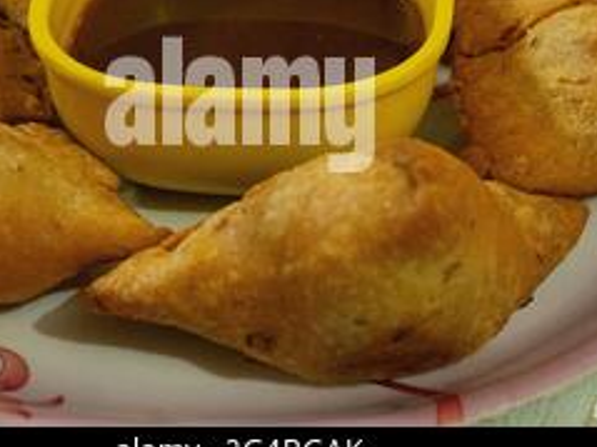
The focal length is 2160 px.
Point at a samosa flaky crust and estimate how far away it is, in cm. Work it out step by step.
Position in the image: (355, 265)
Endpoints: (91, 300), (580, 230)
Size in the image = sqrt((580 - 91)^2 + (300 - 230)^2) = 494 px
Physical size: about 9.7 cm
Distance from the camera = focal length * physical size / size in the image = 2160 * 9.7 / 494 = 42.4 cm
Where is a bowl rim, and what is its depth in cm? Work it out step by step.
Position in the image: (243, 93)
Endpoints: (33, 3), (453, 3)
Size in the image = 453 - 33 = 420 px
Physical size: about 9.3 cm
Distance from the camera = focal length * physical size / size in the image = 2160 * 9.3 / 420 = 47.8 cm
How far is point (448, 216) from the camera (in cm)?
41.7
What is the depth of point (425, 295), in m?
0.419
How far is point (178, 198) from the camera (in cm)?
48.9
